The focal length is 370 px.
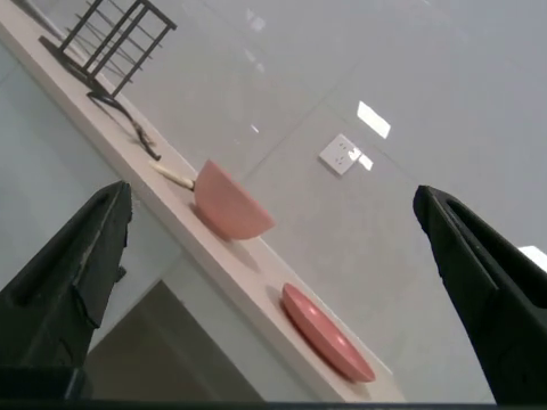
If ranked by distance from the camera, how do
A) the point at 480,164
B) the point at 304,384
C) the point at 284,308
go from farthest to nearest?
the point at 480,164 → the point at 284,308 → the point at 304,384

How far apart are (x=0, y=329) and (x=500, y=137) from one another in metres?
1.08

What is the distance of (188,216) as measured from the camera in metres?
0.48

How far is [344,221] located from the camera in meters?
0.98

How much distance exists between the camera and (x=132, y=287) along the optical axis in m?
0.45

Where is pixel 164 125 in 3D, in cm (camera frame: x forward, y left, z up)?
(109.9, 32.8, 23.9)

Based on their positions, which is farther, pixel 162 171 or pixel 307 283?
pixel 307 283

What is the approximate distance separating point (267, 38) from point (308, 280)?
0.70 m

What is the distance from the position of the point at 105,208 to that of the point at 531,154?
42.00 inches

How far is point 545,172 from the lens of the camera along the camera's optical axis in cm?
92.0

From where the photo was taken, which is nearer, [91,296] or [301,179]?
[91,296]

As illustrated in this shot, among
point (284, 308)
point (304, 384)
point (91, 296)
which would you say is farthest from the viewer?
point (284, 308)

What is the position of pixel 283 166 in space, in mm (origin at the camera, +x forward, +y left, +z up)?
(1024, -25, 105)

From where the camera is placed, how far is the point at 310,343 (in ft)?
1.50

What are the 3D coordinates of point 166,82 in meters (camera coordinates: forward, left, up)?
(1.115, 0.327, 0.375)

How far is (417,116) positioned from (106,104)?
0.75 metres

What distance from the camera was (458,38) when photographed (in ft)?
3.24

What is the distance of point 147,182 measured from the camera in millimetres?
452

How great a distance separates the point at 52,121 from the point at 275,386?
44.6cm

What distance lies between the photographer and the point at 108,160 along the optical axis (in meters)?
0.46

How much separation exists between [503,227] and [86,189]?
0.92m

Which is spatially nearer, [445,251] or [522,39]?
[445,251]

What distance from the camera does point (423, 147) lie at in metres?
0.97
